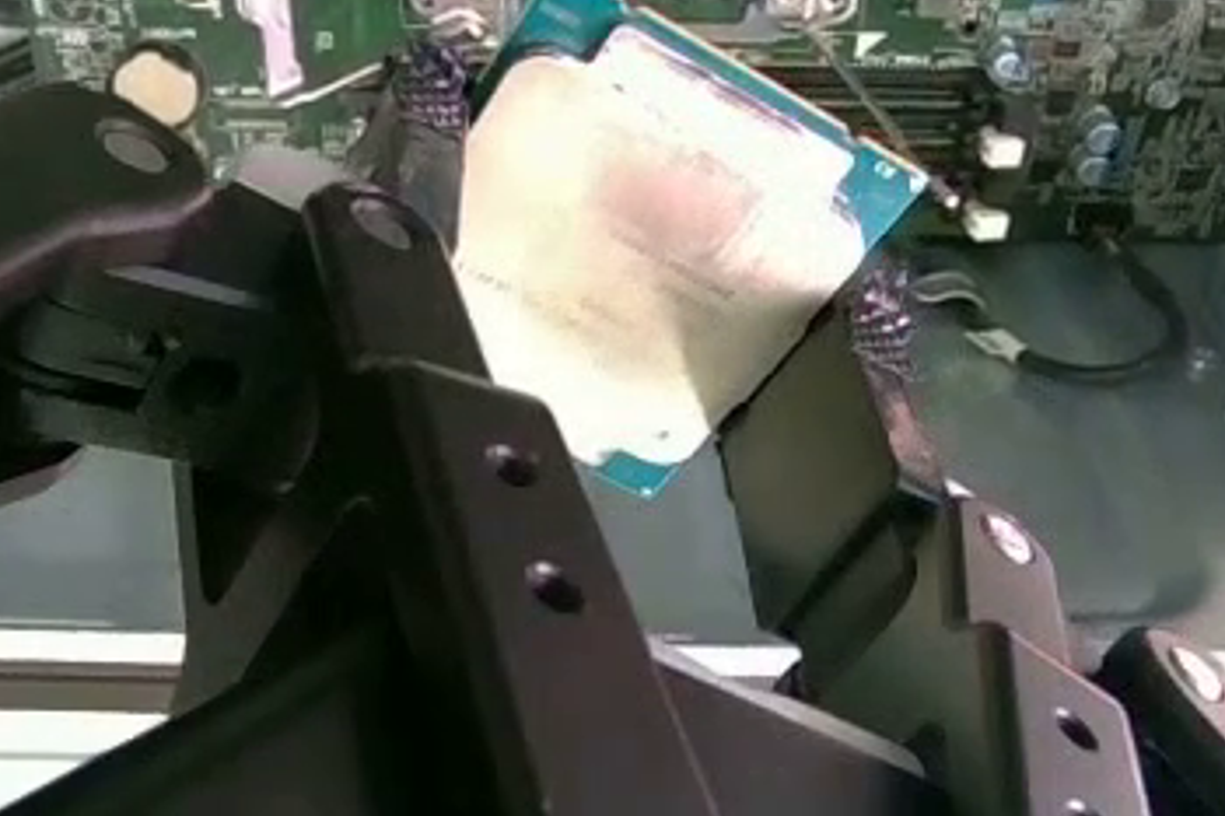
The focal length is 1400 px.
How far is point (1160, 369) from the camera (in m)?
0.313
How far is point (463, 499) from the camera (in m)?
0.081
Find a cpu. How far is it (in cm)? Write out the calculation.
Location: (670, 243)
Edges: (465, 137), (794, 344)
Apparent size = √((794 − 465)² + (344 − 137)²) = 389 px
Actual size ≈ 4.1 cm
Distance = focal length × actual size / apparent size = 1400 × 4.1 / 389 = 14.8 cm
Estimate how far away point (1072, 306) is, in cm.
33.6
